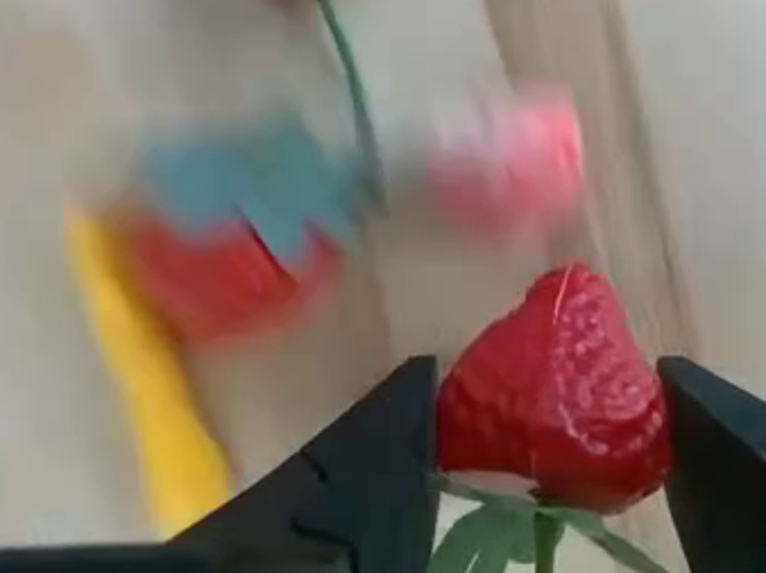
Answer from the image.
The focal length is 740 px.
Let's figure out how wide the strawberry at (551,402) is. Reply in plain English. Answer: The estimated width of the strawberry at (551,402) is 0.028 metres.
